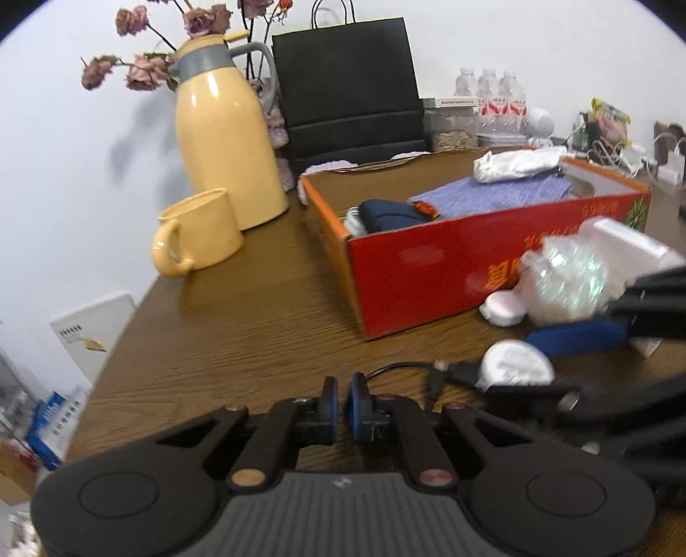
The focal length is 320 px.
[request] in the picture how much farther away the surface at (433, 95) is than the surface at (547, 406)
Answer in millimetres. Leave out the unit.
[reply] 489
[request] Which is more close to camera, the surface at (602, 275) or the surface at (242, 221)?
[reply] surface at (602, 275)
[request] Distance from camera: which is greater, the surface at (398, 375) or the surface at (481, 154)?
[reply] surface at (481, 154)
